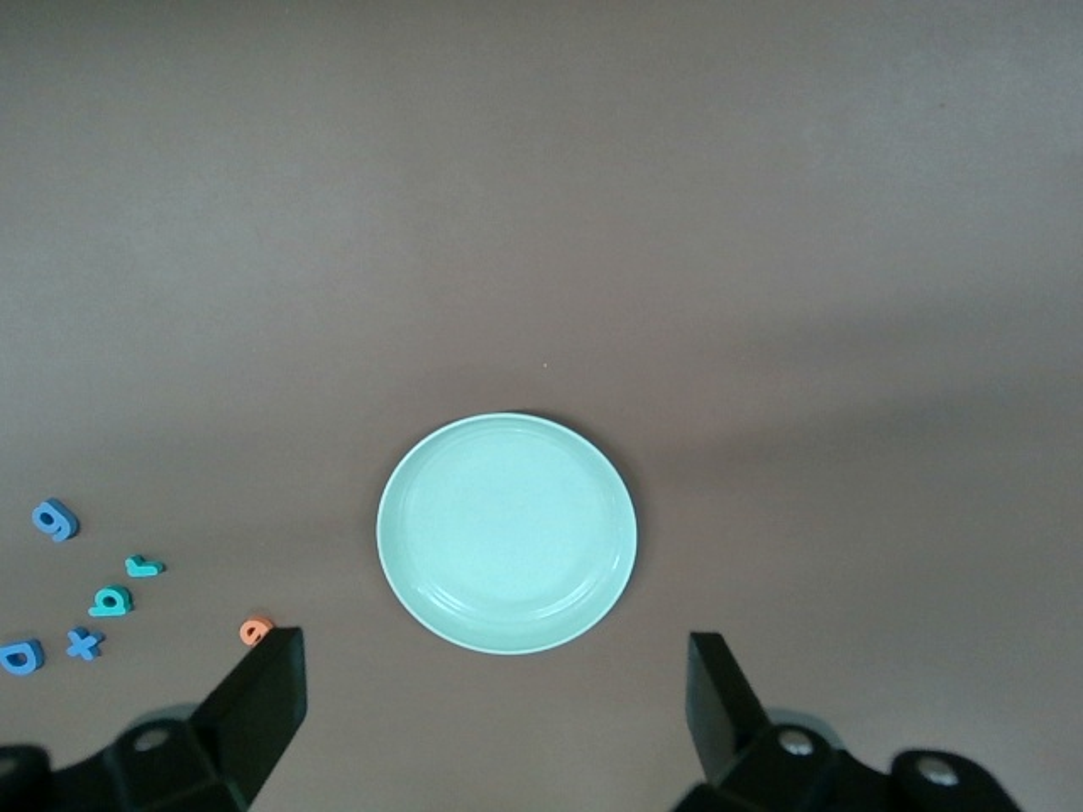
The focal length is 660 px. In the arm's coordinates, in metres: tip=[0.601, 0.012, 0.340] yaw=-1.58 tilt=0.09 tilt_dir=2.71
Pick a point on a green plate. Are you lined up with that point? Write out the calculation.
Green plate: pixel (508, 532)
Going straight down, the gripper lands at: (544, 396)
Offset right in the image ≈ -0.030 m
Offset up in the image ≈ -0.108 m
Image right, in the arm's axes = (cos(yaw), sin(yaw)) = (cos(-1.58), sin(-1.58)) = (-0.009, -1.000)
Image up, in the arm's axes = (-sin(yaw), cos(yaw)) = (1.000, -0.009)
Move = offset right * image right + offset up * image up = -0.030 * (-0.009, -1.000) + (-0.108) * (1.000, -0.009) = (-0.108, 0.031) m
New position = tip + move = (0.601, 0.012) + (-0.108, 0.031) = (0.493, 0.043) m
Length of the move = sqrt((-0.108)^2 + 0.031^2) = 0.112 m
Lined up (within 0.02 m)? 0.112 >= 0.02, so no
